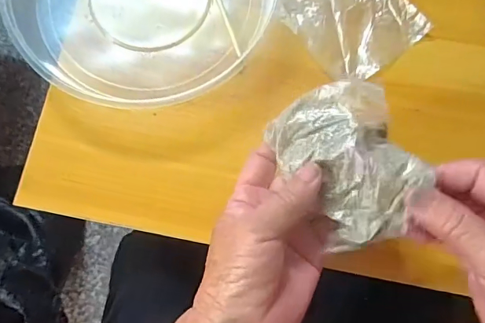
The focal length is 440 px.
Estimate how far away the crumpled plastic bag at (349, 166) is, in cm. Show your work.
Edge pixels: (309, 92), (399, 237)
Actual size ≈ 11.1 cm
Size in the image = √((399 - 309)² + (237 - 92)²) = 171 px
Distance from the camera = focal length · actual size / size in the image = 440 · 11.1 / 171 = 28.6 cm
